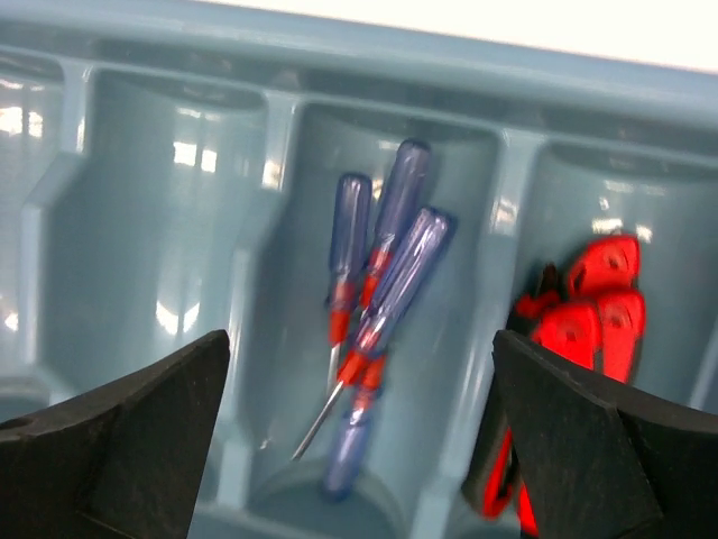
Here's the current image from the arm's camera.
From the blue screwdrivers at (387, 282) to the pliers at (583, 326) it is 11.0 cm.
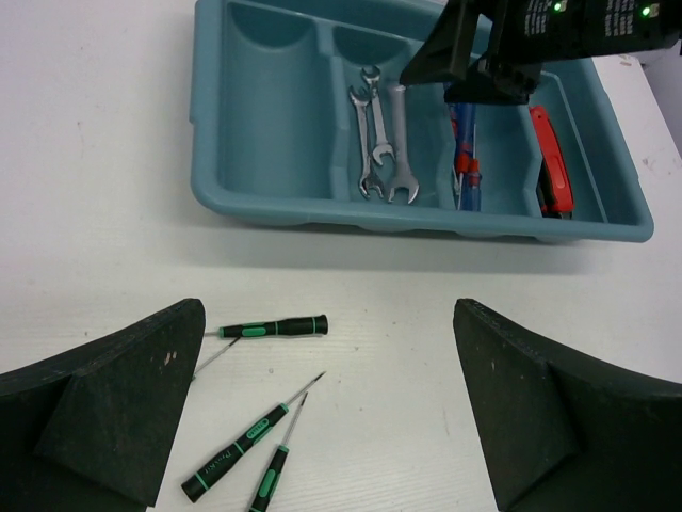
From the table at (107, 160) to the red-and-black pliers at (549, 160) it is 50.4 cm.
